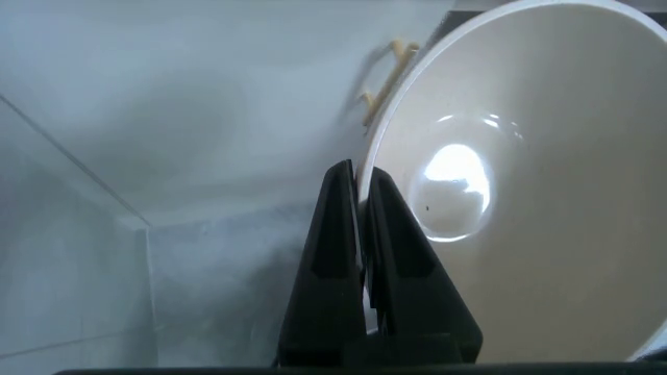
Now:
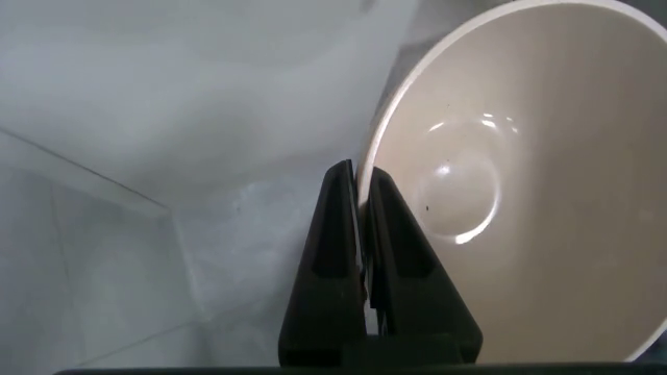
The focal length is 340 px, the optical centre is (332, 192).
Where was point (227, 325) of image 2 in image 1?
[176, 337]
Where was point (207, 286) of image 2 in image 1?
[164, 298]
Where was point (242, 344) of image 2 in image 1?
[186, 357]
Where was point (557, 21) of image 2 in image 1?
moved
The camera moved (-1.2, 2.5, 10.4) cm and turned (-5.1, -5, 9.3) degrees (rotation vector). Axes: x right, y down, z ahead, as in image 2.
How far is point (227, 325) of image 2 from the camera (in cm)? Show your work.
In image 1: (176, 337)
Lens distortion: small
Without the rotation = (176, 337) rotated by (5.1, 5, -9.3) degrees = (236, 318)
Disparity in x = 236 - 227 = 9 px, too small to triangulate
Depth: about 71.3 cm
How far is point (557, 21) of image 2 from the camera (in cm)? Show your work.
In image 1: it moved, so can't triangulate
Depth: about 11.6 cm
